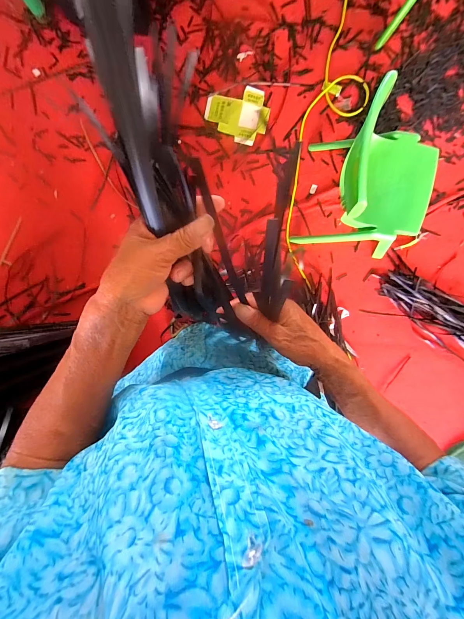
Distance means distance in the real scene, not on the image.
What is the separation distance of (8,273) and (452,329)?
182.4 cm

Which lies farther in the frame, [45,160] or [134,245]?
[45,160]

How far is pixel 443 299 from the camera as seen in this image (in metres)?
1.161

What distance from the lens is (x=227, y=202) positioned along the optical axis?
117.4cm

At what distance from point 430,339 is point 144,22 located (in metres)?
1.638

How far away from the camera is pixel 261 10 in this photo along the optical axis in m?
1.088

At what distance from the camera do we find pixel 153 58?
1.117 m

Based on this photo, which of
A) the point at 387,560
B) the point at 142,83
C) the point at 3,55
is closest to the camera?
the point at 387,560

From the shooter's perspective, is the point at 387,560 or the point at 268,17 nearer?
the point at 387,560

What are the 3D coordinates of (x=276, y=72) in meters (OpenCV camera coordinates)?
(0.172, -0.905, 1.112)

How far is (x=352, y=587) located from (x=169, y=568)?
0.302ft

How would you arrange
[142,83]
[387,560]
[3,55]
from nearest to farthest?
[387,560] → [142,83] → [3,55]

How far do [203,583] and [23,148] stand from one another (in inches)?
59.34

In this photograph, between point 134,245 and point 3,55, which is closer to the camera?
point 134,245

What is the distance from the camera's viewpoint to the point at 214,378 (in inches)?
12.22

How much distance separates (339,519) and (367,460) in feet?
0.226

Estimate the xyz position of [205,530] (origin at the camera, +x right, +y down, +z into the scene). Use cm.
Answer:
(-1.5, 12.4, 16.3)

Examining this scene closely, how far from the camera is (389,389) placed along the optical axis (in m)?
1.230

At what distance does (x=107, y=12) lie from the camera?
0.555 feet

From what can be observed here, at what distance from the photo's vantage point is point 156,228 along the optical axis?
0.244m

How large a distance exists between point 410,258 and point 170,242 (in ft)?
4.010

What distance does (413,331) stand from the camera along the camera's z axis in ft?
3.861

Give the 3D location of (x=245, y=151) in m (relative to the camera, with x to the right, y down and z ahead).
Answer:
(0.053, -0.619, 1.139)
